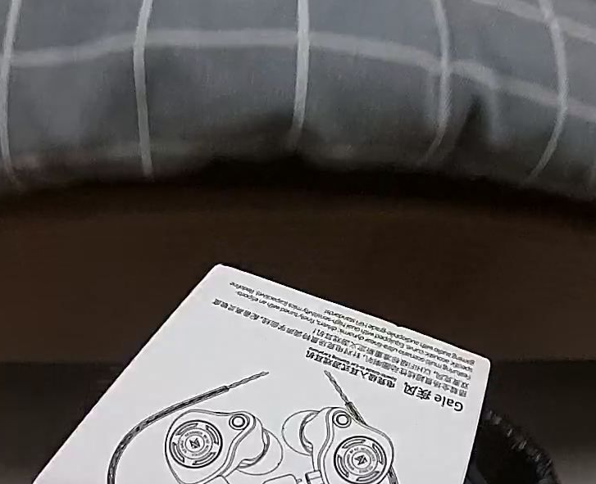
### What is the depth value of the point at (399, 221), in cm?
23.0 centimeters

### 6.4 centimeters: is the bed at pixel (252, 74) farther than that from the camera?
yes

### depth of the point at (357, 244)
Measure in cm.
24.1 centimeters

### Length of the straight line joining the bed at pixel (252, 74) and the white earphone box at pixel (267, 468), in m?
0.112 meters

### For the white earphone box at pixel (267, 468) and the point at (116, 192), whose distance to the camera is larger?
the point at (116, 192)

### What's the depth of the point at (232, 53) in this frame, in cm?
14.6 centimeters

